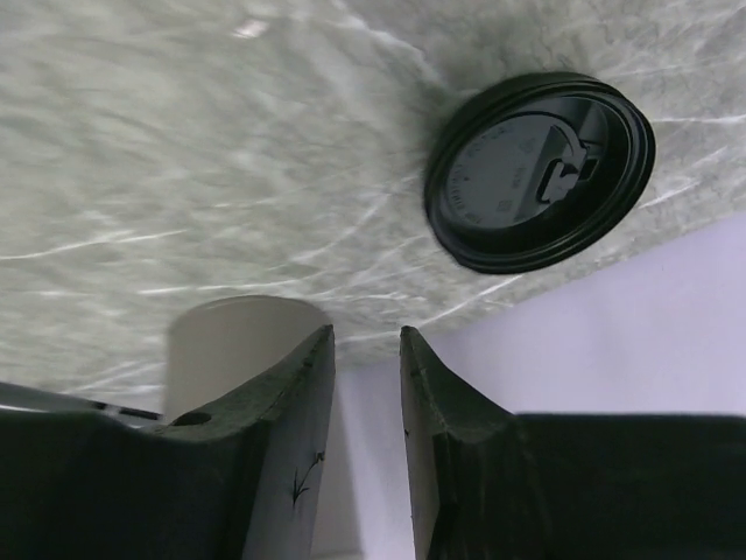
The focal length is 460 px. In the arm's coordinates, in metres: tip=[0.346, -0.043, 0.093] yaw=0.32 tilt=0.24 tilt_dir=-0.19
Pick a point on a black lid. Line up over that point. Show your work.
Black lid: pixel (540, 166)
Going straight down, the gripper lands at: (331, 164)
Gap right in the image ≈ 0.086 m
Gap up in the image ≈ 0.000 m
Image right, in the arm's axes = (cos(yaw), sin(yaw)) = (cos(0.32), sin(0.32)) = (0.949, 0.315)
Image up, in the arm's axes = (-sin(yaw), cos(yaw)) = (-0.315, 0.949)
Move = gap right × image right + gap up × image up = 0.086 × (0.949, 0.315) + 0.000 × (-0.315, 0.949) = (0.082, 0.027) m
Target = tip + move = (0.346, -0.043) + (0.082, 0.027) = (0.428, -0.016) m
Distance to move = √(0.082² + 0.027²) = 0.086 m
Lined up to begin with (within 0.02 m)? 0.086 ≥ 0.02, so no
